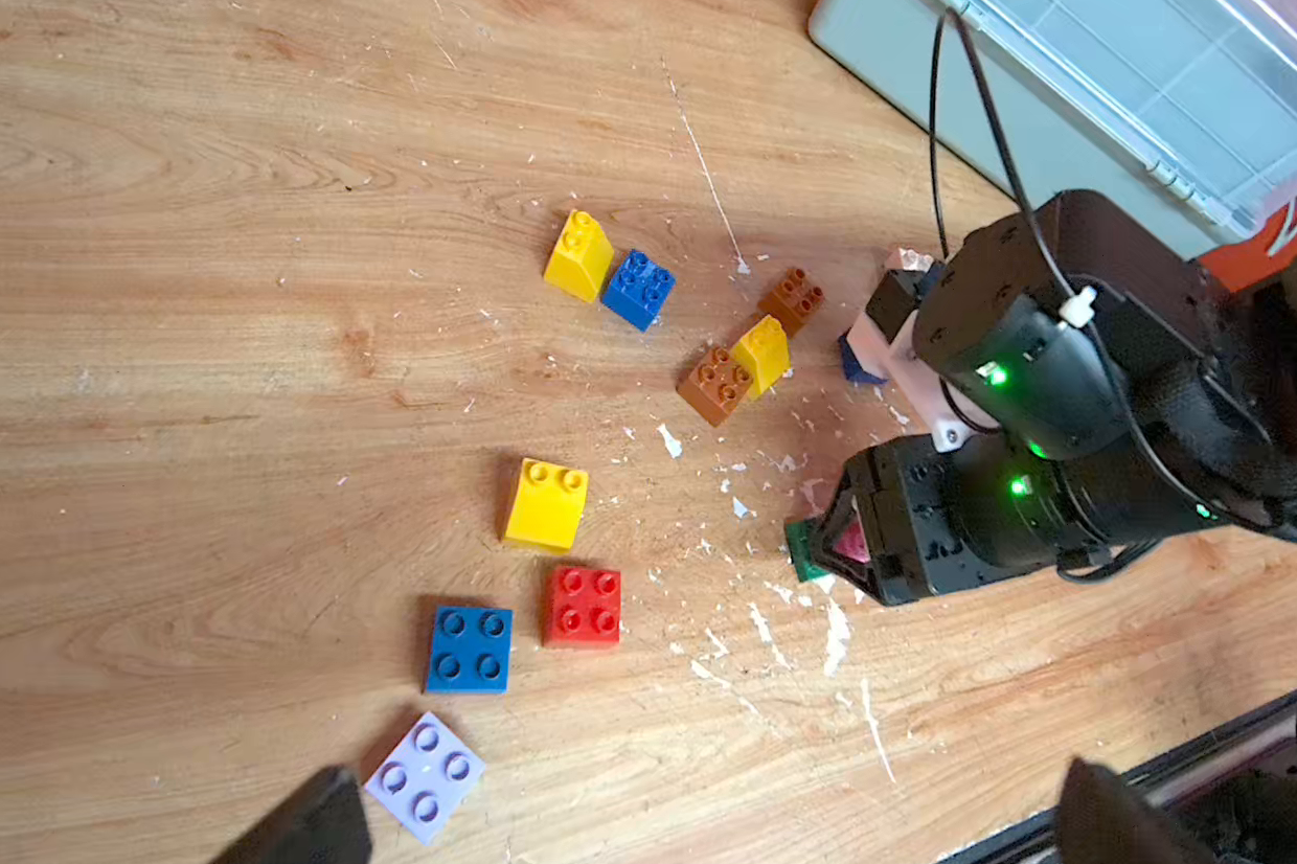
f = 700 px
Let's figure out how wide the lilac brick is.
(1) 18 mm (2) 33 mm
(2)
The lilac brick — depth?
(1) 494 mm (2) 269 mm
(2)
